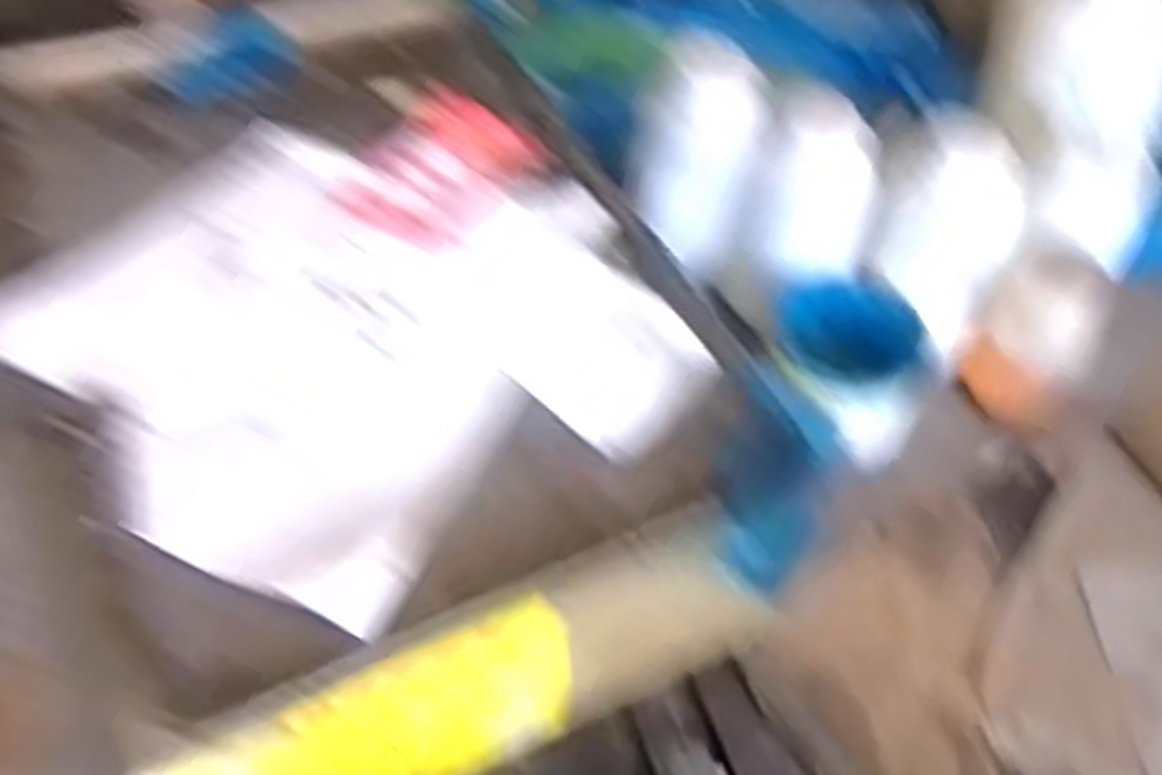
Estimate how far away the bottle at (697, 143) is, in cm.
61.7
